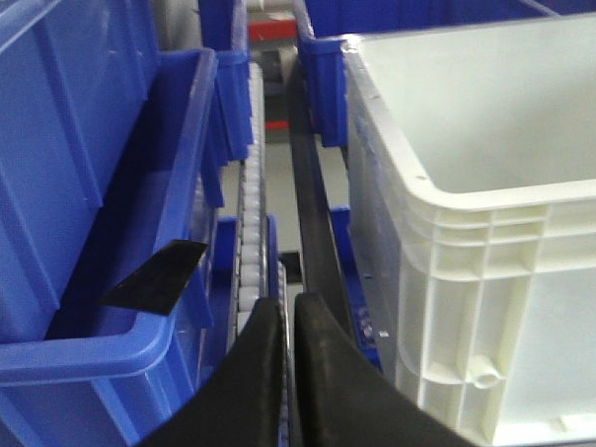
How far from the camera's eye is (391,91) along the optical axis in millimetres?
479

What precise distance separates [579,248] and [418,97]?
266 mm

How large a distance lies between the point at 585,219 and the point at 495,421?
0.16 meters

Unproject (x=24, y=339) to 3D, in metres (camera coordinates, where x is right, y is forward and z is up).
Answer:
(-0.147, 0.262, -0.062)

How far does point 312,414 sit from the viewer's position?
3.29 inches

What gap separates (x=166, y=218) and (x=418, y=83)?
0.28 metres

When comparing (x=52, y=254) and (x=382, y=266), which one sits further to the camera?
(x=382, y=266)

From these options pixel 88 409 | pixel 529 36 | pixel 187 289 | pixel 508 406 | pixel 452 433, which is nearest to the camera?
pixel 452 433

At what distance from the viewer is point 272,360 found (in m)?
0.09

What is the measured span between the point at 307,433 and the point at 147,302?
7.78 inches

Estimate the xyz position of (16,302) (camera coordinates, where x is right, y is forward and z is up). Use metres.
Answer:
(-0.146, 0.254, -0.041)

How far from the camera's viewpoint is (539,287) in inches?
10.98

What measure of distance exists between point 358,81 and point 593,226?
199 millimetres

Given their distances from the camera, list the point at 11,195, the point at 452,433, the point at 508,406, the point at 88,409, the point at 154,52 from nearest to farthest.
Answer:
the point at 452,433 < the point at 11,195 < the point at 88,409 < the point at 508,406 < the point at 154,52

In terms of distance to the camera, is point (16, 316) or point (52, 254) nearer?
point (16, 316)

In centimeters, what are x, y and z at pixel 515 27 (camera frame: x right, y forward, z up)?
(20.1, 45.9, 18.2)

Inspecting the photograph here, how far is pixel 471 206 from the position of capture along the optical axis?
0.24 metres

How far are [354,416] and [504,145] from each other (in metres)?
0.52

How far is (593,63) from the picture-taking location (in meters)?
0.48

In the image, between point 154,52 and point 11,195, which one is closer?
point 11,195

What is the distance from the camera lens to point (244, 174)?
27.87 inches

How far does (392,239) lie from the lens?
34.9 cm

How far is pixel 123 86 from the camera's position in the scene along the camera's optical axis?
0.46 metres
